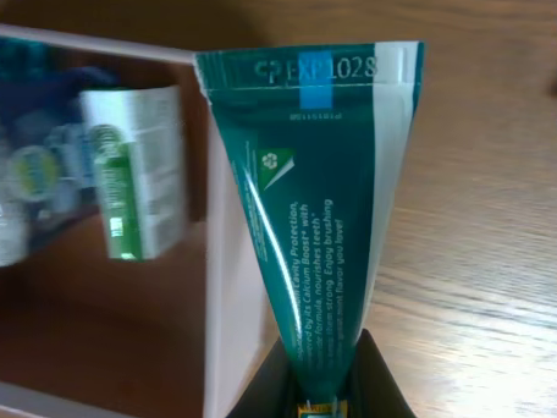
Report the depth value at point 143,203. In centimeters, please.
20.3 centimeters

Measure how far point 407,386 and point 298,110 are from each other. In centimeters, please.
25.7 centimeters

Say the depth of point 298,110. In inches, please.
2.6 inches

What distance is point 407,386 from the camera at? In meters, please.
0.265 meters

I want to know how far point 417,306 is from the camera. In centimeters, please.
24.3 centimeters

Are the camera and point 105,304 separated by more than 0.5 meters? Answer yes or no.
no

